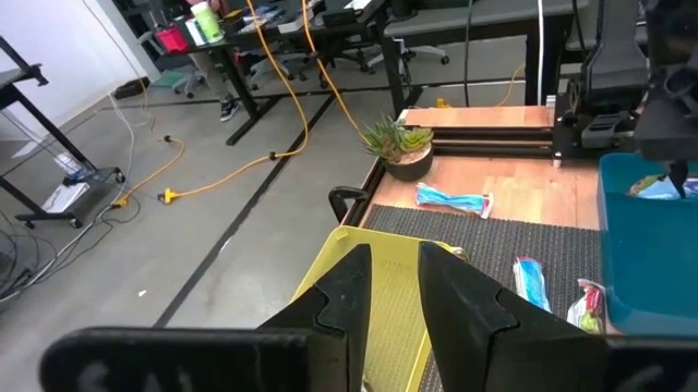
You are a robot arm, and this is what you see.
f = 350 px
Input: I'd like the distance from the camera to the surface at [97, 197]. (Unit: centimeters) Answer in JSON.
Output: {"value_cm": 303.8}
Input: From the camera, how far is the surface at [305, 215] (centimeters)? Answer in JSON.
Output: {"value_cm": 215.7}
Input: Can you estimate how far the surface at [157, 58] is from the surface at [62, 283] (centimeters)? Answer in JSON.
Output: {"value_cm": 389.0}
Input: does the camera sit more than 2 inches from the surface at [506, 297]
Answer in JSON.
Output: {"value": true}
